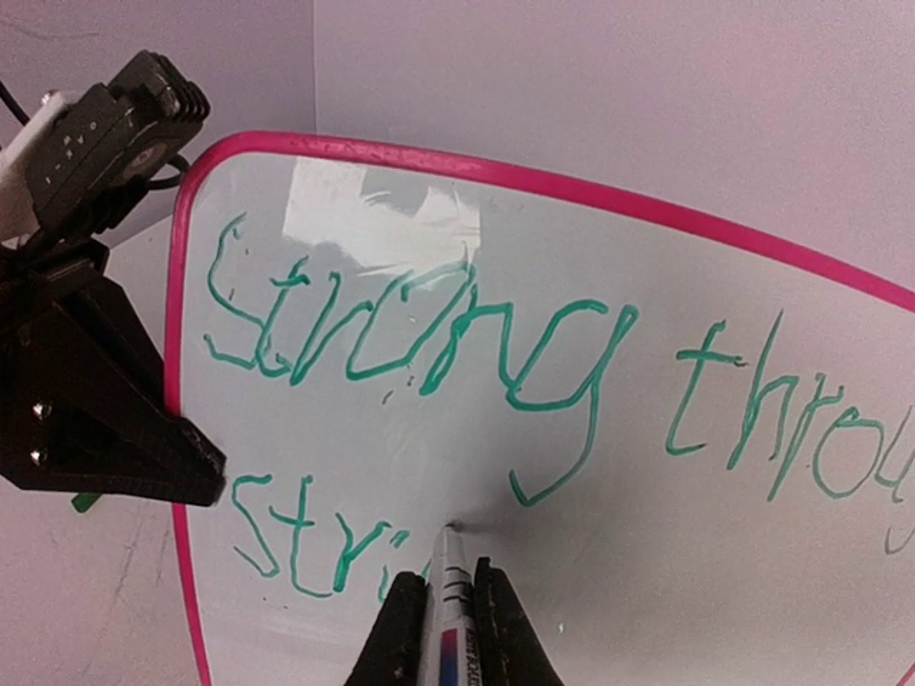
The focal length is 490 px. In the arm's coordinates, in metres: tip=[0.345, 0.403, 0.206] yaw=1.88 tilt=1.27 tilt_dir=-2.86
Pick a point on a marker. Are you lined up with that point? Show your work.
Marker: pixel (445, 550)
Going straight down, the gripper lands at: (458, 590)
Offset right in the picture ≈ -0.002 m
Offset up in the picture ≈ 0.014 m
Picture right, in the arm's axes = (cos(yaw), sin(yaw)) = (cos(1.88), sin(1.88)) = (-0.304, 0.953)
Picture up, in the arm's axes = (-sin(yaw), cos(yaw)) = (-0.953, -0.304)
Move = offset right * picture right + offset up * picture up = -0.002 * (-0.304, 0.953) + 0.014 * (-0.953, -0.304) = (-0.013, -0.006) m
Goal = tip + move = (0.345, 0.403) + (-0.013, -0.006) = (0.332, 0.397) m
Distance to move = sqrt((-0.013)^2 + (-0.006)^2) = 0.014 m
Lined up (within 0.02 m)? 0.014 < 0.02, so yes
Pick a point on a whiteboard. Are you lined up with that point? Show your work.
Whiteboard: pixel (744, 572)
Going straight down, the gripper lands at: (458, 590)
Offset right in the picture ≈ 0.099 m
Offset up in the picture ≈ 0.010 m
Picture right, in the arm's axes = (cos(yaw), sin(yaw)) = (cos(1.88), sin(1.88)) = (-0.304, 0.953)
Picture up, in the arm's axes = (-sin(yaw), cos(yaw)) = (-0.953, -0.304)
Move = offset right * picture right + offset up * picture up = 0.099 * (-0.304, 0.953) + 0.010 * (-0.953, -0.304) = (-0.040, 0.091) m
Goal = tip + move = (0.345, 0.403) + (-0.040, 0.091) = (0.305, 0.494) m
Distance to move = sqrt((-0.040)^2 + 0.091^2) = 0.099 m
Lined up (within 0.02 m)? 0.099 >= 0.02, so no
